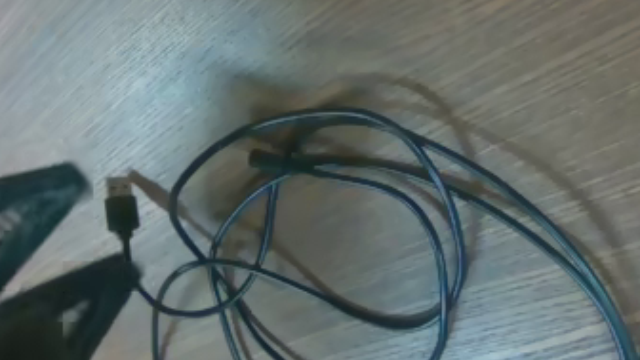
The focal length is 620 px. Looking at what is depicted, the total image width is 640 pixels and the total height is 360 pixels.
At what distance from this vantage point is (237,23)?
263 mm

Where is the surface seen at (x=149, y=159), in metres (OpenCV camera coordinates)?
(-0.085, -0.011, 0.316)

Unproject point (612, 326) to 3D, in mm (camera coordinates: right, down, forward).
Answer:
(107, 53, 224)

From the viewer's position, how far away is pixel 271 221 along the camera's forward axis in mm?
287

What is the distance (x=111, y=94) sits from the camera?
1.033 ft

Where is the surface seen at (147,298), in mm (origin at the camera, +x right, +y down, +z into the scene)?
(-93, 63, 351)

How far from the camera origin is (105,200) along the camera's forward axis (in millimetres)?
329

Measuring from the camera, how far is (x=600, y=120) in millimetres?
202

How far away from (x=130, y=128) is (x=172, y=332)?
0.376ft

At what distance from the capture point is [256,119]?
27.4 centimetres

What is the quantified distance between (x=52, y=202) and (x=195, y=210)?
7.1cm

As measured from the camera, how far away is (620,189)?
0.207 meters

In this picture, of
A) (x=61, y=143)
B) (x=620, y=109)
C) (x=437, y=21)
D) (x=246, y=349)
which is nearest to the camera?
(x=620, y=109)

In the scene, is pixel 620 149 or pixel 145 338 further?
pixel 145 338

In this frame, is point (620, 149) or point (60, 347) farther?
point (620, 149)

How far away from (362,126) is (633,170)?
0.333ft

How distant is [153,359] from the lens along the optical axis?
1.202ft

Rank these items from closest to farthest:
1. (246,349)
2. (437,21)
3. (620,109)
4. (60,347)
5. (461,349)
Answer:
1. (60,347)
2. (620,109)
3. (437,21)
4. (461,349)
5. (246,349)

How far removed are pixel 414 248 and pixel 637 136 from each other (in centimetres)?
9.8

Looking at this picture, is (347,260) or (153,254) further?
(153,254)

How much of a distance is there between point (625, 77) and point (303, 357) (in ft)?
0.642

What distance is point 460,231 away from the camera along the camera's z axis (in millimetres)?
240

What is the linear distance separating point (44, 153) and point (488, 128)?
254 millimetres
